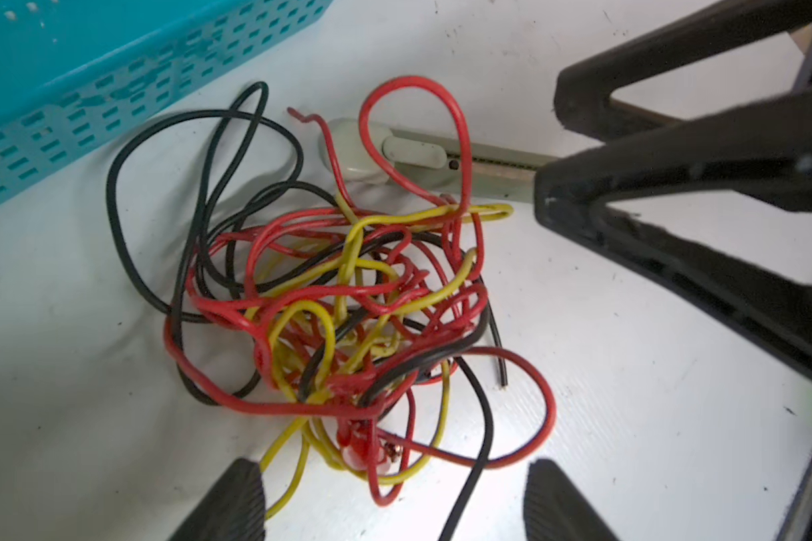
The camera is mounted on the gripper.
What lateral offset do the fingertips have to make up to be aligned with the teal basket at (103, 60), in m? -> left by 0.061
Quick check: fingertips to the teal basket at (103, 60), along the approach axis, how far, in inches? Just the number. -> 1.5
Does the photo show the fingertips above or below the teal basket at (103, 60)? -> below
